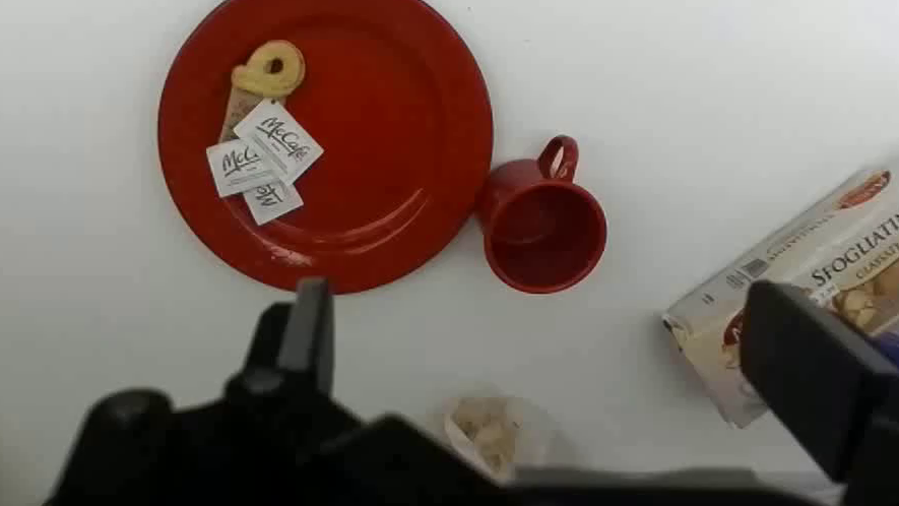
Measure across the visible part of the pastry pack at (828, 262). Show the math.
Real size ≈ 11.3 cm
Edge pixels: (797, 217), (876, 332)
Size in the image = √((876 − 797)² + (332 − 217)²) = 140 px
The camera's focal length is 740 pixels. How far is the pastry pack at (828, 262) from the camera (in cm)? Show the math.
Distance = focal length × real size ÷ size in the image = 740 × 11.3 ÷ 140 = 59.7 cm
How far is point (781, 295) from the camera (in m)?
0.15
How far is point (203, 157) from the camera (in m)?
0.59
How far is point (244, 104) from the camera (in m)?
0.58
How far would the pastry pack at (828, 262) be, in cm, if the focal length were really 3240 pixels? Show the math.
Distance = focal length × real size ÷ size in the image = 3240 × 11.3 ÷ 140 = 261.5 cm
